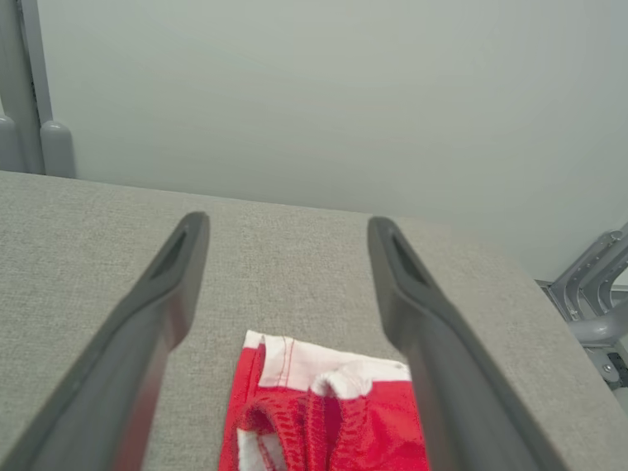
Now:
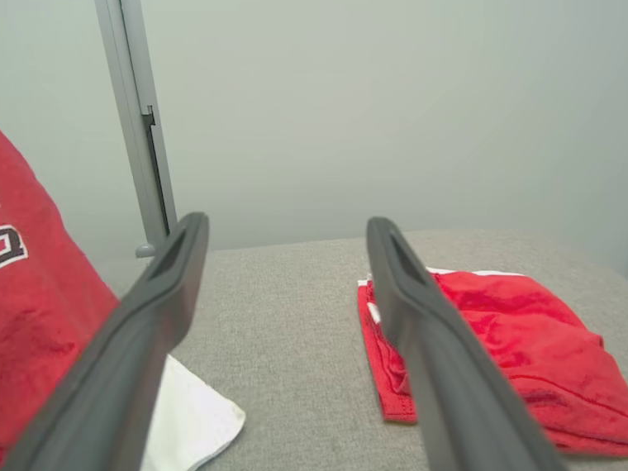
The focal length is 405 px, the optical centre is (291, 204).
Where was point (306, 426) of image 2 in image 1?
out of view
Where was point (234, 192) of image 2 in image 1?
[136, 79]
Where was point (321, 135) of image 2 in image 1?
[274, 32]
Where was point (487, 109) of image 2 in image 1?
[499, 61]
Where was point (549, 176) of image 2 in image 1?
[530, 161]
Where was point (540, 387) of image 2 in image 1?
out of view
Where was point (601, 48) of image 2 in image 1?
out of view
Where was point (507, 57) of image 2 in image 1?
out of view
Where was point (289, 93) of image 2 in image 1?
out of view
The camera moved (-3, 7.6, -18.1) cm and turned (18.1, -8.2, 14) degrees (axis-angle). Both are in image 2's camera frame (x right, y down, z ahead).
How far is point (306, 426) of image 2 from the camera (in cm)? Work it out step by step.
Same point in image 1: out of view, so can't triangulate
Estimated depth ≈ 25.1 cm
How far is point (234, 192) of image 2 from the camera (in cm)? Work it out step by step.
Same point in image 1: (136, 79)
Lens distortion: small
Without the rotation = (136, 79) rotated by (-18.1, 8.2, -14) degrees = (195, 243)
Parallax in y = 243 - 192 = 51 px
Pixels from centre = 243 - 204 = 39 px
Depth = (focal length · move down - pixels from centre · move ahead) / parallax = (405 · 7.6 - 39 · (-18.1)) / 51 = (3078 - (-705.9)) / 51 = 3783.9 / 51 = 74.2 cm
